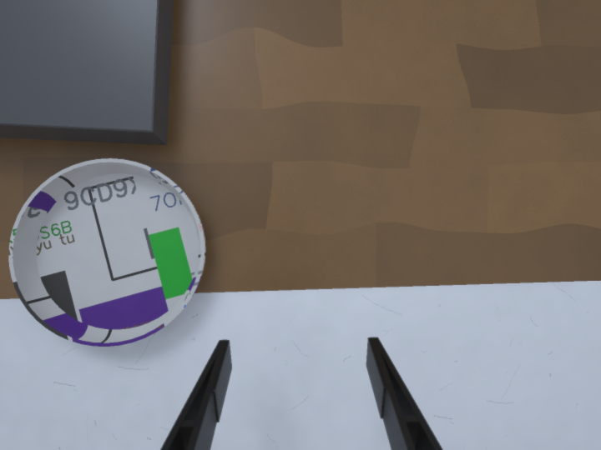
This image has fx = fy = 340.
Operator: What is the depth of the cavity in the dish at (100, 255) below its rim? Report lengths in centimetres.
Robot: Approx. 0.8 cm
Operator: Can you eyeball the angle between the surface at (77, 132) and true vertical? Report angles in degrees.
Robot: Approx. 1°
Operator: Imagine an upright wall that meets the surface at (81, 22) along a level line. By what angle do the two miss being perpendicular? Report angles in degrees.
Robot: Approx. 0°
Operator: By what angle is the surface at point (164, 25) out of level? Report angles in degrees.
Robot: Approx. 90°
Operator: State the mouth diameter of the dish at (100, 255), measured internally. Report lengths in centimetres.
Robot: Approx. 6.6 cm
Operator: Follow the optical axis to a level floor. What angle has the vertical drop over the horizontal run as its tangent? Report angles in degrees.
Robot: Approx. 85°
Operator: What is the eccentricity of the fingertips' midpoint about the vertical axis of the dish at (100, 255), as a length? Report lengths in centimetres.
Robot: Approx. 7.5 cm
